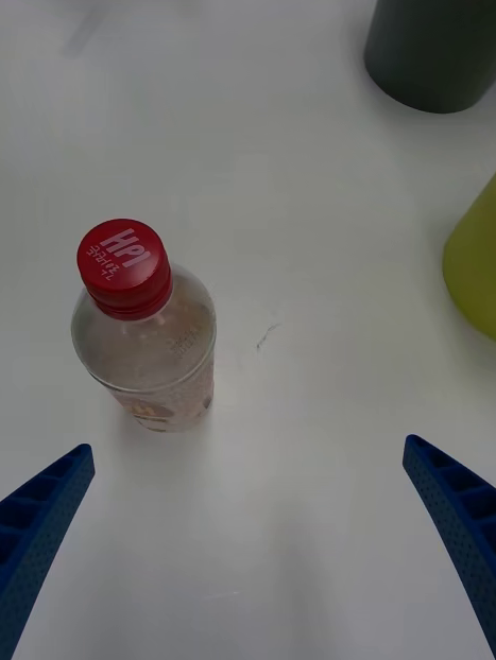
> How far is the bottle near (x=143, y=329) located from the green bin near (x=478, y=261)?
12.2 in.
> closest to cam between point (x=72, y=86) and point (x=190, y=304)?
Point (x=190, y=304).
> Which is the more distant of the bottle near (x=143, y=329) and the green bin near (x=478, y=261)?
The green bin.
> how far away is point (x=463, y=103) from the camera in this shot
18.8 in.
